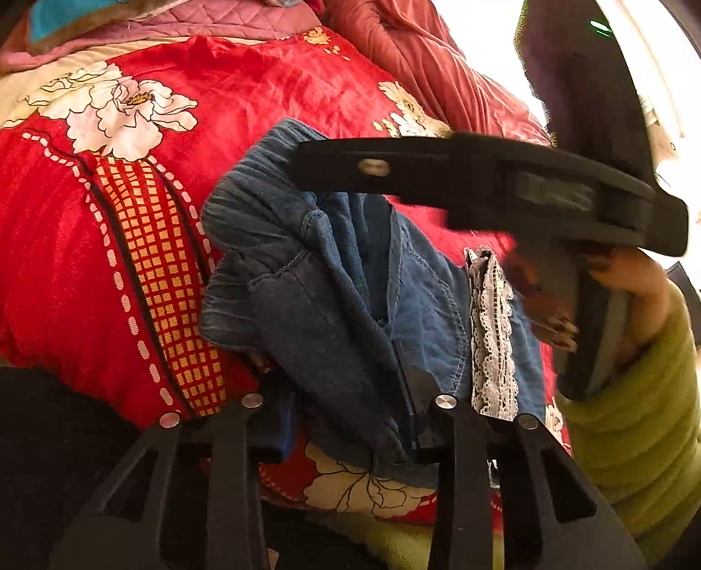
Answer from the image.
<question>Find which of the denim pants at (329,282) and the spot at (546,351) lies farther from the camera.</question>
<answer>the spot at (546,351)</answer>
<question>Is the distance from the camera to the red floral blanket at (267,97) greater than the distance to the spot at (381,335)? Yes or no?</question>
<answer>yes</answer>
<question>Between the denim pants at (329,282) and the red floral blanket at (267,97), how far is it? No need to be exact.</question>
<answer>around 217 millimeters</answer>
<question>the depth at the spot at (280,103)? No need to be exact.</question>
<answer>around 212 millimeters</answer>
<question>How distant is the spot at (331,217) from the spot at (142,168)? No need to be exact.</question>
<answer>around 103 millimeters</answer>
